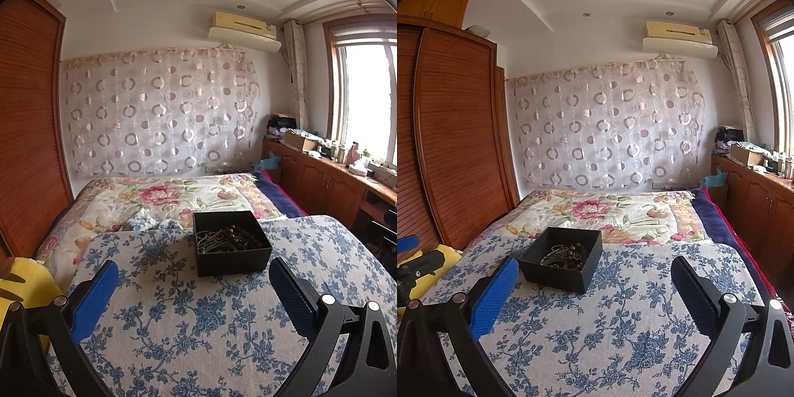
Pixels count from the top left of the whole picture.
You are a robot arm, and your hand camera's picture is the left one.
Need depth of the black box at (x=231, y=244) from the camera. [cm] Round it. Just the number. 35
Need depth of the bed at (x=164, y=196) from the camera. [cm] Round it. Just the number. 123
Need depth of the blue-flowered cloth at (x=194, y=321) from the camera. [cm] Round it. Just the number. 23
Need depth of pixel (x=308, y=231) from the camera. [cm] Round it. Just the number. 42
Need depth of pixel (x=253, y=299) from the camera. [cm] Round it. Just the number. 26
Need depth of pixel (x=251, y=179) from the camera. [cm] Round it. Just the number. 149
